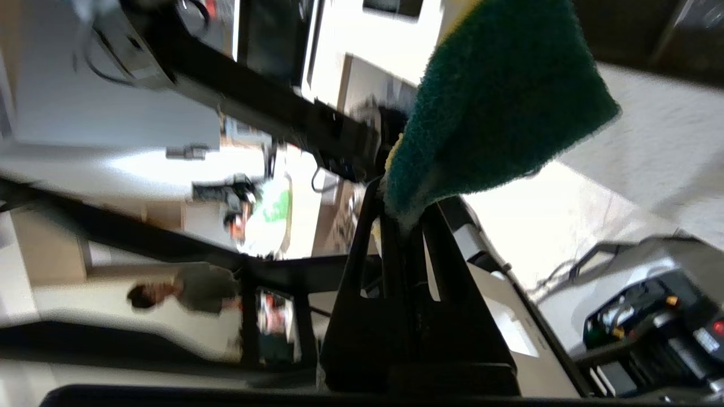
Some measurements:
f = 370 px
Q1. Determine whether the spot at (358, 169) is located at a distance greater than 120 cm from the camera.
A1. No.

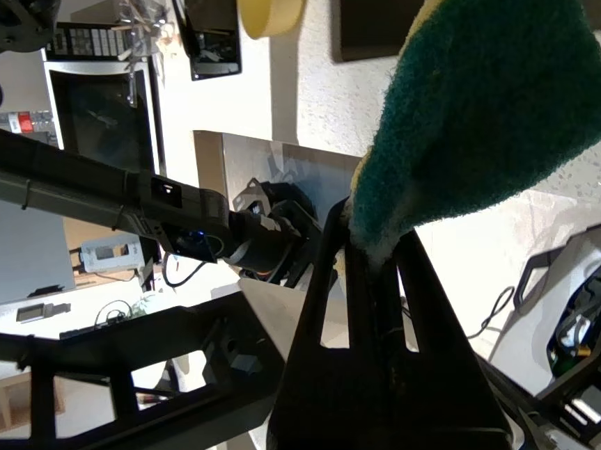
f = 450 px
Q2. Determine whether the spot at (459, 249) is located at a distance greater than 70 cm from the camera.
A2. Yes.

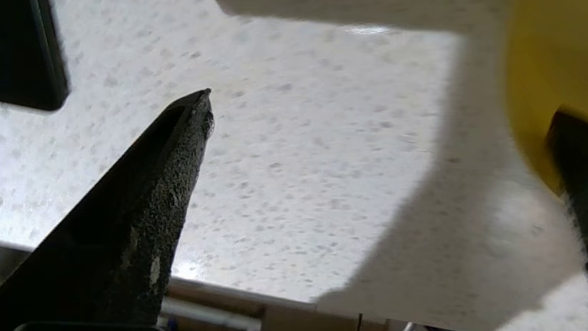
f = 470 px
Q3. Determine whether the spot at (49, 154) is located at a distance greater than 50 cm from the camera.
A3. No.

